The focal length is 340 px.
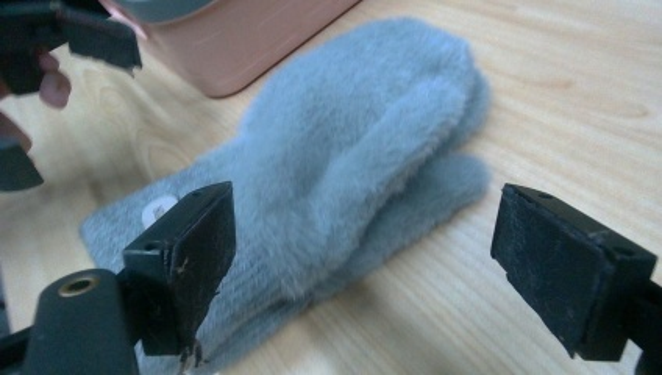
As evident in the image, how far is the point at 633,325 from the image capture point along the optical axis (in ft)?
0.209

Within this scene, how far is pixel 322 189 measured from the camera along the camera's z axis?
0.505 ft

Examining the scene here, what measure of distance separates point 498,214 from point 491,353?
0.275ft

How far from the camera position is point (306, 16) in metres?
0.284

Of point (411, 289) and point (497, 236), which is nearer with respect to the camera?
point (497, 236)

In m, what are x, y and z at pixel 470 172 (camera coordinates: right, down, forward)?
(0.072, -0.007, 0.174)

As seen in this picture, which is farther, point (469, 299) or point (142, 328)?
point (469, 299)

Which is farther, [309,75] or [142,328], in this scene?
[309,75]

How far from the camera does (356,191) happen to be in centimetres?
14.7

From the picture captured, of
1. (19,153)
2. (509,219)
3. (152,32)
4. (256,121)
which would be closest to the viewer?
(509,219)

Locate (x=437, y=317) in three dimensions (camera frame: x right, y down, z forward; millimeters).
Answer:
(50, 61, 157)

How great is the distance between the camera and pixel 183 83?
1.001 ft

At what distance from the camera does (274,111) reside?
17.3cm

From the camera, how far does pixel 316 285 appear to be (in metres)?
0.152

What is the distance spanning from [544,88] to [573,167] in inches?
2.52

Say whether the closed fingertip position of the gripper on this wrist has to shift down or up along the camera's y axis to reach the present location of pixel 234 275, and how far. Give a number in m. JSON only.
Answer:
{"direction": "down", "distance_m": 0.031}

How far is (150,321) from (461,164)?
15.4cm

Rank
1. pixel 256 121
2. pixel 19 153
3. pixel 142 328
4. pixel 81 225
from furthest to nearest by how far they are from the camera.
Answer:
pixel 256 121
pixel 81 225
pixel 19 153
pixel 142 328

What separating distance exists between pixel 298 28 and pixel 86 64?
25.1 centimetres

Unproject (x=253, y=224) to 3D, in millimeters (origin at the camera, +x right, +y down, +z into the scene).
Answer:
(-34, 16, 150)

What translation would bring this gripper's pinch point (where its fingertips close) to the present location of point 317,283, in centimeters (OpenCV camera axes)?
(-1.5, 3.8, 4.3)

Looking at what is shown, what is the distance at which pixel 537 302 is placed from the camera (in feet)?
0.265

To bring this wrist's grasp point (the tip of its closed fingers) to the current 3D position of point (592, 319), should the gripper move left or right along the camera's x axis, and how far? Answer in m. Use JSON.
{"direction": "right", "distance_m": 0.043}

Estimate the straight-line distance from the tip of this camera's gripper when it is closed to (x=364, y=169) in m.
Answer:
0.040

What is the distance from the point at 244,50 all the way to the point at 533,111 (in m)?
0.207

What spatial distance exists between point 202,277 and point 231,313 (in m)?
0.074

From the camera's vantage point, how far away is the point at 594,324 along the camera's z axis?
66mm
